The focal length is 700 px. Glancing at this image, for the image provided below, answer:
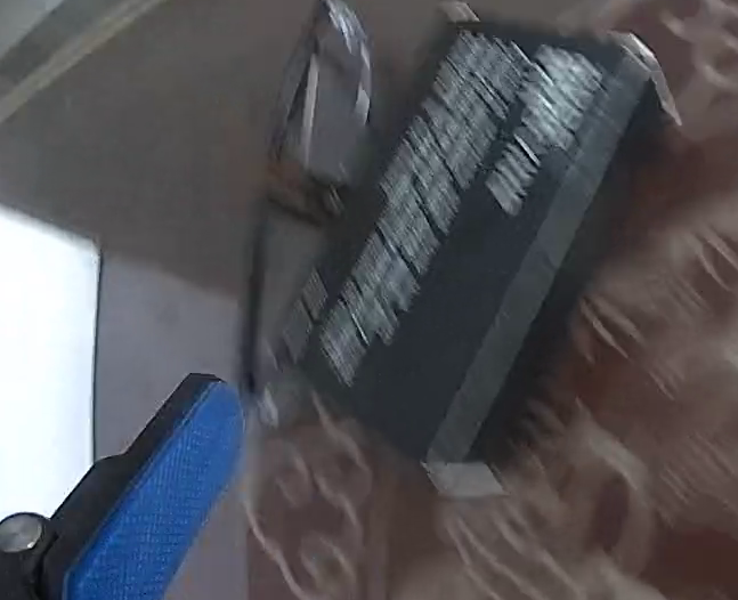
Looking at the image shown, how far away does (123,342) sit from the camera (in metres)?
0.283

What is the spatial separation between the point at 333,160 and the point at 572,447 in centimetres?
11.5

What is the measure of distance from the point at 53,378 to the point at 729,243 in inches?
10.36

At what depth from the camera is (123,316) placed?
11.30 inches

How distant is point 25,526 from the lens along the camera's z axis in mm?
78

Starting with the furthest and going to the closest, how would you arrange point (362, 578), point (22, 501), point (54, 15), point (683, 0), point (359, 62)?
point (54, 15)
point (22, 501)
point (359, 62)
point (362, 578)
point (683, 0)

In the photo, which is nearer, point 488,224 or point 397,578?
point 488,224

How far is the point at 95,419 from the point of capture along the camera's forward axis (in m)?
0.289

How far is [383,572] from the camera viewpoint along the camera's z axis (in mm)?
184

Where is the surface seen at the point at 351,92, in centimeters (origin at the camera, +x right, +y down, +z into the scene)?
(-0.7, -6.7, 22.5)

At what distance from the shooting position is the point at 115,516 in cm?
8.2

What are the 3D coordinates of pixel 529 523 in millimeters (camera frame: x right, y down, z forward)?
(36, 55, 162)

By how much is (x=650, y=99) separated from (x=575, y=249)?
0.125 feet

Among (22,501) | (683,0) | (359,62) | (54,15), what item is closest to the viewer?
(683,0)

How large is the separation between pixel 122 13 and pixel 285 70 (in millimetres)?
188

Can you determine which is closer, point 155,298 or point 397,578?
point 397,578

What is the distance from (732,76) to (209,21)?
9.46 inches

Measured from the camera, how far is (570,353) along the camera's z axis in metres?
0.164

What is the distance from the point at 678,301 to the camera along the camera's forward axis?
0.151 metres

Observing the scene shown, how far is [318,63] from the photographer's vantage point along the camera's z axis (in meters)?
0.230

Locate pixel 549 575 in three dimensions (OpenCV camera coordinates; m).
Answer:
(0.039, 0.067, 0.156)

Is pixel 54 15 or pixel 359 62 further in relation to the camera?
pixel 54 15
